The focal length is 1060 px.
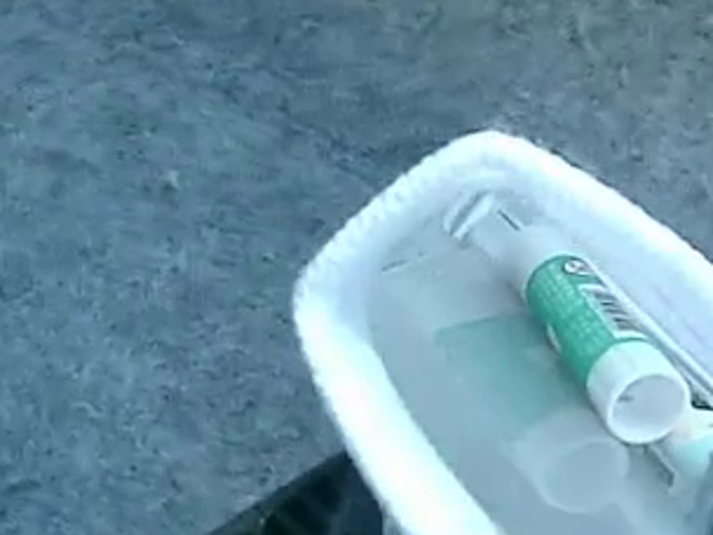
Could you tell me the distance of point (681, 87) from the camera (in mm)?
316

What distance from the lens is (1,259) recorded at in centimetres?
32.5

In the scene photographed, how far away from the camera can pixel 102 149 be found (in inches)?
12.89

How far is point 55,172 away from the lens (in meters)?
0.327

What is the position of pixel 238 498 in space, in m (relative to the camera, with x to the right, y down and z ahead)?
(-0.034, 0.067, 0.308)

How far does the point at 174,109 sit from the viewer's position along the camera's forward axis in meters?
0.328

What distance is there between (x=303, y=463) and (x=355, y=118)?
0.104 meters

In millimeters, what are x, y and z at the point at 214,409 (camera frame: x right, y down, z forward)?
(-42, 42, 313)

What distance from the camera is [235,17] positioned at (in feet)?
1.085

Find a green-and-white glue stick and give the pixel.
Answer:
(589,339)

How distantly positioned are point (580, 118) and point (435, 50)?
4.9 centimetres

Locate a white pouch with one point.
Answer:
[444, 456]

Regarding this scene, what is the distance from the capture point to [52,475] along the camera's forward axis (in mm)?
313

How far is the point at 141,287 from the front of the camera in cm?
32.0

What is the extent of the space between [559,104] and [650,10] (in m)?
0.040

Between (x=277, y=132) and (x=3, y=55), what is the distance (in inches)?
3.45
